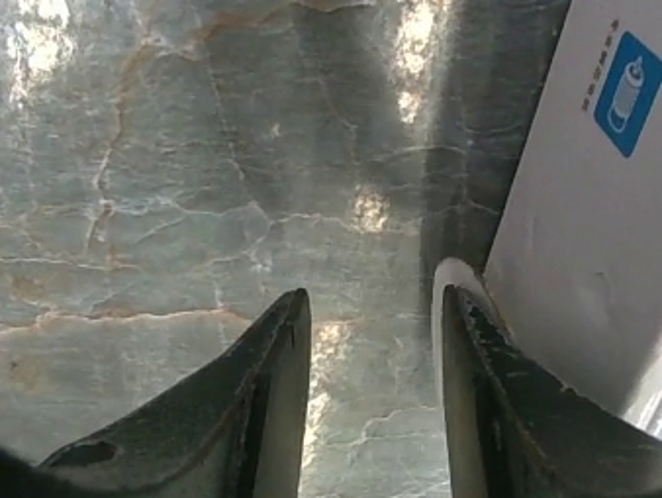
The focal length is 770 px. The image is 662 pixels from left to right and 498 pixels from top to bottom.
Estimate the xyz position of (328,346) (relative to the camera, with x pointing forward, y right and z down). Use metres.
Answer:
(0.180, 0.000, 0.022)

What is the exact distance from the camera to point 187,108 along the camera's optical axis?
141mm

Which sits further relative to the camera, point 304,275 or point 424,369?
point 424,369

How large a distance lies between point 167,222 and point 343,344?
0.169 ft

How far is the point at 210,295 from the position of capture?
167mm

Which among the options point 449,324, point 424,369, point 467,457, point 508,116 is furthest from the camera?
point 424,369

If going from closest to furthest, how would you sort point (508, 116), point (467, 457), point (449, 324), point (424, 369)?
point (467, 457) → point (449, 324) → point (508, 116) → point (424, 369)

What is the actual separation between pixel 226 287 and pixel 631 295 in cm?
8.8

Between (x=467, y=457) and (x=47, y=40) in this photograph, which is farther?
(x=47, y=40)

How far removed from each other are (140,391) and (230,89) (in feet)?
0.257

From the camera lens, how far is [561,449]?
75 mm

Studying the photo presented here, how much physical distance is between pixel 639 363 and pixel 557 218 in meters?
0.035

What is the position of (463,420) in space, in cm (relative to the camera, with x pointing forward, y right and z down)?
(10.9, 1.9, 2.4)

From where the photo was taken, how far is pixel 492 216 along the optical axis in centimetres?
16.4

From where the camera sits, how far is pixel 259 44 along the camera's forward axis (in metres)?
0.136

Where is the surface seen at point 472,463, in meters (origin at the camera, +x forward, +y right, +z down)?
(0.097, 0.018, 0.027)

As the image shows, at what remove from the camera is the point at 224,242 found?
0.524 ft

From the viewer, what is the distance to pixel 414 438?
0.204 m

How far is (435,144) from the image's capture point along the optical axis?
152mm

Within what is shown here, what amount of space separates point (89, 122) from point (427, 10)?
6.4cm

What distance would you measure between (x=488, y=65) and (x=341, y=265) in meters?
0.053

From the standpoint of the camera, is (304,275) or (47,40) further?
(304,275)

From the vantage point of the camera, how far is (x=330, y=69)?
0.140m
